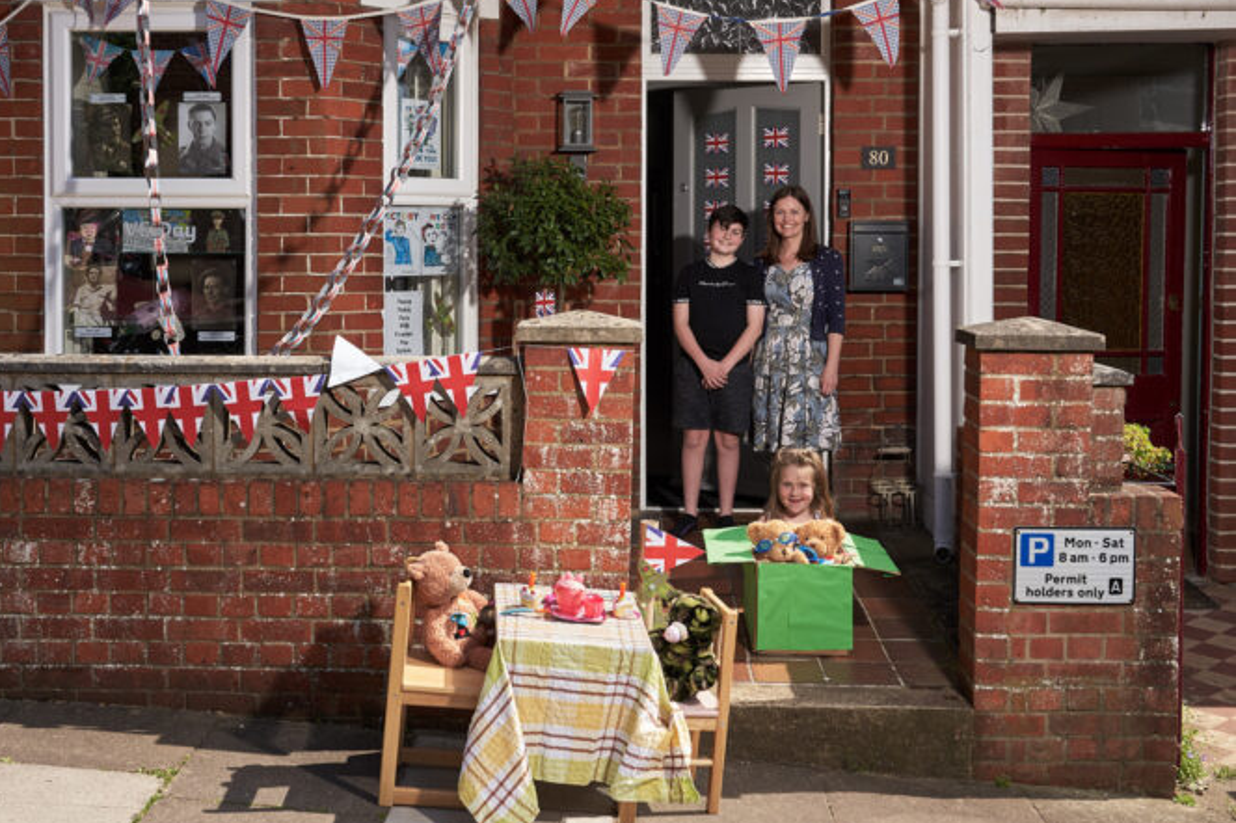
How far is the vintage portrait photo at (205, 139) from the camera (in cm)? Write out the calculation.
Edge pixels: (203, 101), (203, 177)
Actual span: about 35.7 cm
Apparent span = 177 - 101 = 76 px
Focal length: about 1610 px
Depth = focal length * actual span / apparent span = 1610 * 35.7 / 76 = 756.3 cm
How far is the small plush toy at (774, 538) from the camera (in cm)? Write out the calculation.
Edge pixels: (748, 527), (809, 561)
Actual span: about 27.2 cm
Apparent span = sqrt((809 - 748)^2 + (561 - 527)^2) = 70 px
Depth = focal length * actual span / apparent span = 1610 * 27.2 / 70 = 625.6 cm
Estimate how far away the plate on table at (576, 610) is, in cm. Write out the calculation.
Edge pixels: (546, 608), (605, 608)
Actual span: about 19.0 cm
Apparent span = 605 - 546 = 59 px
Depth = focal length * actual span / apparent span = 1610 * 19.0 / 59 = 518.5 cm
